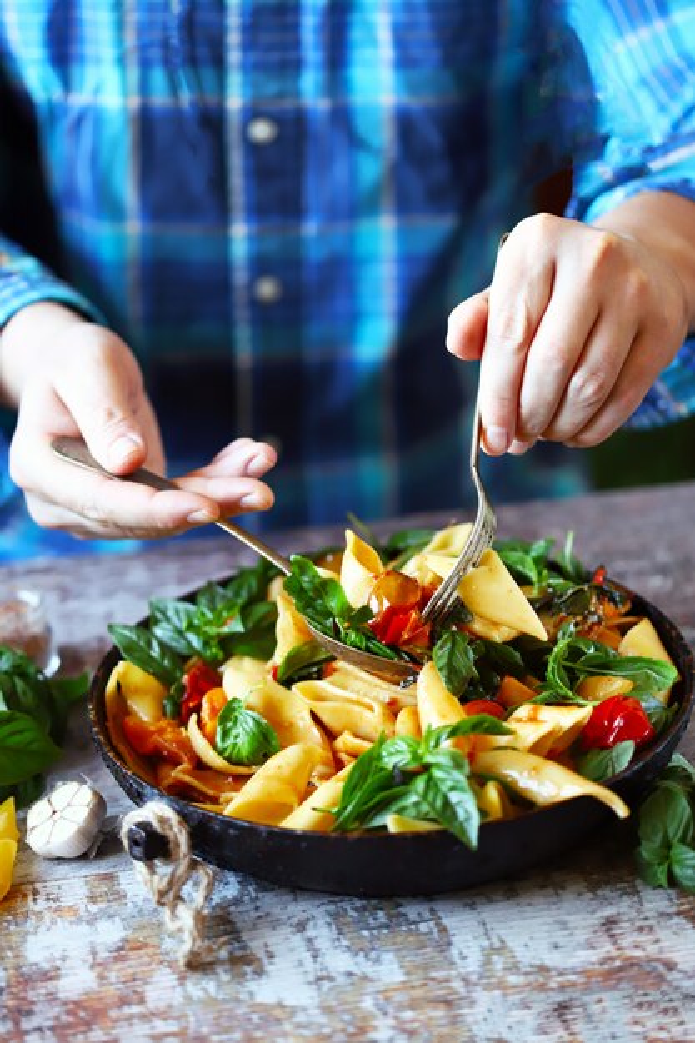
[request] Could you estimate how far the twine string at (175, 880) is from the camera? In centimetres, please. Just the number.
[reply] 72.9
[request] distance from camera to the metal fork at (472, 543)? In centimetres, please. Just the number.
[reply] 79.2
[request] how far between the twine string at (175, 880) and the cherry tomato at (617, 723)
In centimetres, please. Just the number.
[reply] 19.4
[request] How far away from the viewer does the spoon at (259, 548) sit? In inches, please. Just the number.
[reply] 32.4
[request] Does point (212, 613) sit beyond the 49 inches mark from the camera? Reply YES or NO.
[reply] NO
